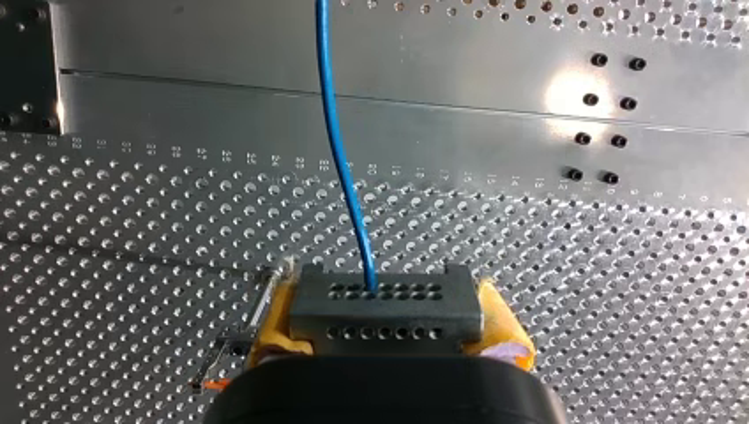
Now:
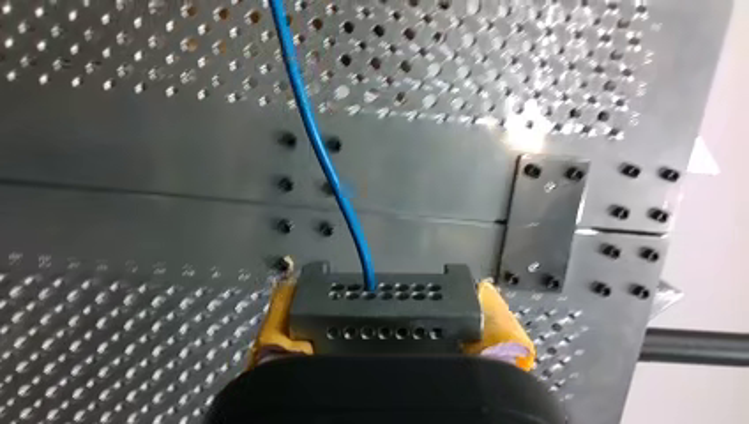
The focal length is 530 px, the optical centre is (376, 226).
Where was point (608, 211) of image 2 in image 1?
out of view
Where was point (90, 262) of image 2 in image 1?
[411, 170]
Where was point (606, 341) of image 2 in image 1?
out of view
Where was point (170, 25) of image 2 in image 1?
out of view
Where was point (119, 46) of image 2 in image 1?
out of view
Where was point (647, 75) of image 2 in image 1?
out of view
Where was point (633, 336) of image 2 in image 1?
out of view
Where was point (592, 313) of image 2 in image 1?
out of view
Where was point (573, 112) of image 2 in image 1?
out of view
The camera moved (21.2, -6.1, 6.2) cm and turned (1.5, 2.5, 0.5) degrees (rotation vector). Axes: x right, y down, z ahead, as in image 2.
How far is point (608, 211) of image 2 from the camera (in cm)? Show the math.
Match in image 1: out of view, so can't triangulate
Depth ~ 39.0 cm
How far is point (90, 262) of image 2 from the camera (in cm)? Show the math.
Match in image 1: (411, 170)
Lens distortion: small
Corrected for the turn = (411, 170) rotated by (-1.5, -2.5, -0.5) degrees = (387, 184)
Disparity in x = 387 - 90 = 297 px
Pixels from centre = 387 - 376 = 11 px
Depth = (focal length * move right - pixels from centre * move ahead) / disparity = (530 * 21.2 - 11 * 6.2) / 297 = (11236 - 68.2) / 297 = 11167.8 / 297 = 37.6 cm
